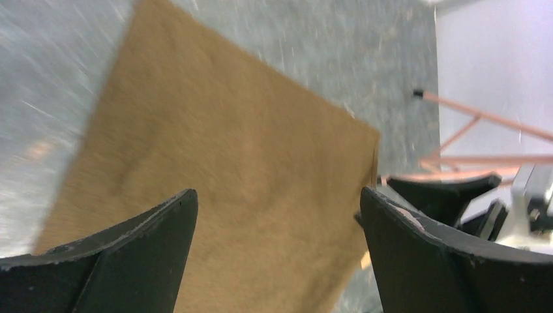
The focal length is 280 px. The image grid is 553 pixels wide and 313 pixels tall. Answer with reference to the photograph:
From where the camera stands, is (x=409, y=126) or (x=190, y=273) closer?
(x=190, y=273)

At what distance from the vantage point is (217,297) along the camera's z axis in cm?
36.1

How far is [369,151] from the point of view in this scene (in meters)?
0.56

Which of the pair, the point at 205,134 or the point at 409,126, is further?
the point at 409,126

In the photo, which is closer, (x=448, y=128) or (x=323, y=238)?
(x=323, y=238)

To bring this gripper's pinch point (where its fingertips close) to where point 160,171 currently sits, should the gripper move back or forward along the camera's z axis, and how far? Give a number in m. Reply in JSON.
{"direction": "forward", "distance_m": 0.169}

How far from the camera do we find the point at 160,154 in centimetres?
31.8

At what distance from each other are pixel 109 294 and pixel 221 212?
0.30 metres

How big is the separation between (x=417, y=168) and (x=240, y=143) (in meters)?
0.48

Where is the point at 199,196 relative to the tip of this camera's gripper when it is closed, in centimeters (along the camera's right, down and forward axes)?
(-9.8, 2.9, 19.7)

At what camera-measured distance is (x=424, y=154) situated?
2.282 feet

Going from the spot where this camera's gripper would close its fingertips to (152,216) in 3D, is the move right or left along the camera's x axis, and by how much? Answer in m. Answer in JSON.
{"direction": "left", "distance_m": 0.044}

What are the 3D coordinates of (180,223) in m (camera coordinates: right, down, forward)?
(-0.044, 0.028, 0.121)

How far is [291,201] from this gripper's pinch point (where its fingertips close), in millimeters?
291

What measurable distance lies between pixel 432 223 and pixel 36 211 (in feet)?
1.04

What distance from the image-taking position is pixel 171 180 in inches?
12.81

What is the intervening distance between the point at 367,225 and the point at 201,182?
10.04 inches

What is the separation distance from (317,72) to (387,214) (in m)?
0.39

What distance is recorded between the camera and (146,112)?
0.31m

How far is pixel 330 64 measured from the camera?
0.49 metres

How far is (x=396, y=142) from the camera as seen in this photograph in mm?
616

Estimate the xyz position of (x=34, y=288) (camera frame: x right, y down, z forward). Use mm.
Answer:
(-45, 24, 51)

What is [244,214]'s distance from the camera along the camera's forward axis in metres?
0.39

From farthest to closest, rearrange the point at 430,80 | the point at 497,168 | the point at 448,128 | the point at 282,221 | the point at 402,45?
the point at 448,128
the point at 430,80
the point at 402,45
the point at 497,168
the point at 282,221

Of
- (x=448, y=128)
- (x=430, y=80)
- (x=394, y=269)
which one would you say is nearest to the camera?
(x=394, y=269)

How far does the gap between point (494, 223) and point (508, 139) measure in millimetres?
564

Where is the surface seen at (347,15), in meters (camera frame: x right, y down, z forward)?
(0.123, -0.260, 0.515)
